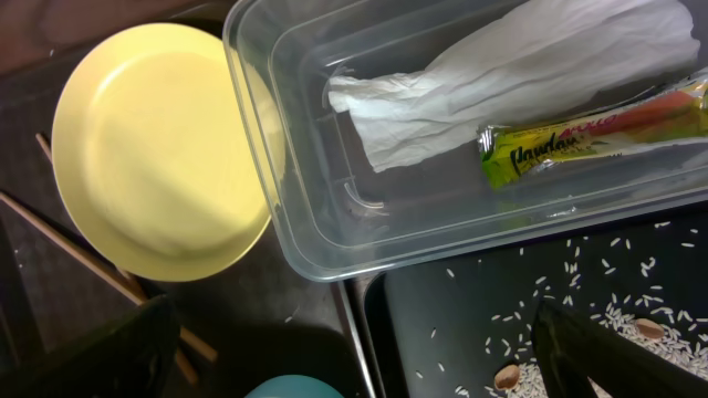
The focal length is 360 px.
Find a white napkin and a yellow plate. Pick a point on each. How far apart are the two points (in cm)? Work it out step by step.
White napkin: pixel (566, 49), depth ≈ 21.1 cm
Yellow plate: pixel (158, 182), depth ≈ 28.3 cm
Gap in the image plane ≈ 29.1 cm
Depth gap = 28.3 − 21.1 = 7.2 cm
Straight-line distance = √(gap in the image plane² + depth gap²) = √(29.1² + 7.2²) = 30.0 cm
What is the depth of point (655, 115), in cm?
20.3
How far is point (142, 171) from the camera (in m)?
0.284
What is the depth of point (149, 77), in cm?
27.4
